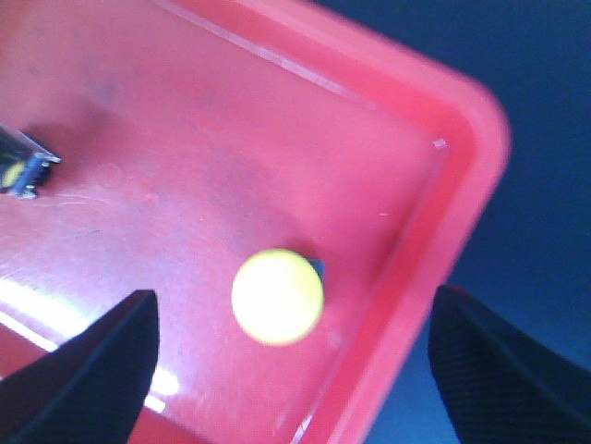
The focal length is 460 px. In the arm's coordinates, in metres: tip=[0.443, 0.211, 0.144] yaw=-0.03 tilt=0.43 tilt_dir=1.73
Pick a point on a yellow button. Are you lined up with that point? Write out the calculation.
Yellow button: at (278, 295)
Spot straight below the gripper: (304, 287)
Offset right in the picture: about -0.011 m
Offset up in the picture: about -0.003 m
Picture right, in the arm's axes = (cos(yaw), sin(yaw)) = (cos(-0.03), sin(-0.03)) = (1.000, -0.030)
Picture up, in the arm's axes = (-sin(yaw), cos(yaw)) = (0.030, 1.000)
Move = offset right * picture right + offset up * picture up = -0.011 * (1.000, -0.030) + (-0.003) * (0.030, 1.000) = (-0.011, -0.003) m
Goal = tip + move = (0.443, 0.211) + (-0.011, -0.003) = (0.432, 0.208) m
Length of the move = sqrt((-0.011)^2 + (-0.003)^2) = 0.011 m
Lined up (within 0.02 m)? 0.011 < 0.02, so yes
